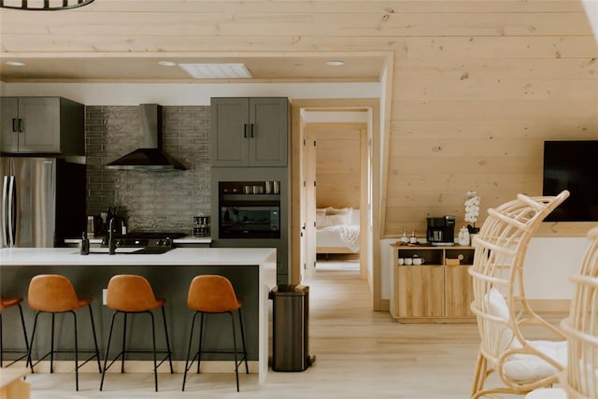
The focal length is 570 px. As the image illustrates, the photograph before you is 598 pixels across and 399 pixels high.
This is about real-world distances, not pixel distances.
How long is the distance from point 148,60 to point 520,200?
400 cm

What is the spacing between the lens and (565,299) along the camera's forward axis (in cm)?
622

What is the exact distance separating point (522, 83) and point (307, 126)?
3.80 meters

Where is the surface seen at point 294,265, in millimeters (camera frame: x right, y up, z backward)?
(-48, -759, -6480)

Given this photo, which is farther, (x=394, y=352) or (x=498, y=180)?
(x=498, y=180)

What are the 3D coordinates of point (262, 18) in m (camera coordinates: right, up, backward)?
(-0.30, 1.46, -4.55)

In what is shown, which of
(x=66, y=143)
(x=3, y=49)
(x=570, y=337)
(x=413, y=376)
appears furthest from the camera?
(x=66, y=143)

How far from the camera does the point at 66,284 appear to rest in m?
3.93

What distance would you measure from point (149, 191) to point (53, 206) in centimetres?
107

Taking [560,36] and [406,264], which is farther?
[406,264]

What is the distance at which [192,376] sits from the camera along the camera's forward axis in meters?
4.26

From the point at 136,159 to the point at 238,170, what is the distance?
1.11 m

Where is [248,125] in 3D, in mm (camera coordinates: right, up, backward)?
(-544, 788, -6047)

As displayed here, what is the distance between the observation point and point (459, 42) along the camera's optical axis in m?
4.81

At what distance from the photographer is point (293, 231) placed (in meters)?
6.49

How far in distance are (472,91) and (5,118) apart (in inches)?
190

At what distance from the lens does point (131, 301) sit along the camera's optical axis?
12.8 feet

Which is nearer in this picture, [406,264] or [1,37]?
[1,37]

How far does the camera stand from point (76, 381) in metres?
4.07

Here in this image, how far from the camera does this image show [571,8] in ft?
14.7

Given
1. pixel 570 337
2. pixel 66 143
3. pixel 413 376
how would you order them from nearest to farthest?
pixel 570 337 → pixel 413 376 → pixel 66 143

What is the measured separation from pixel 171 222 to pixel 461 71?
11.9ft

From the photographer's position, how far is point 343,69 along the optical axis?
584cm
